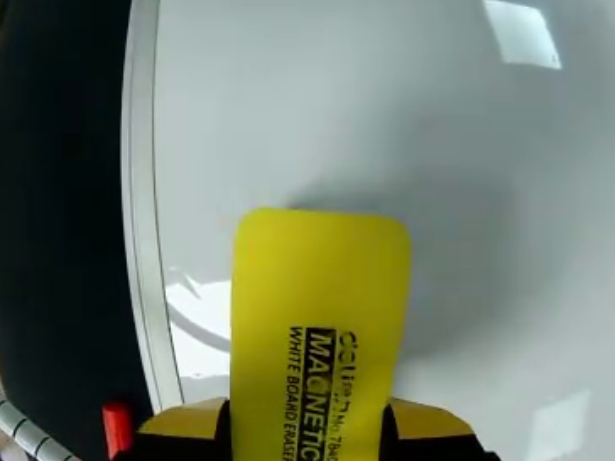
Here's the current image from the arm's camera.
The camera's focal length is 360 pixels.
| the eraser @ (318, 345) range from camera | 3.4in |
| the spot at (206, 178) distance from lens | 5.9in |
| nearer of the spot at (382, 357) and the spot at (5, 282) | The spot at (382, 357) |
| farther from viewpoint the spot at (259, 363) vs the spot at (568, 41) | The spot at (568, 41) |
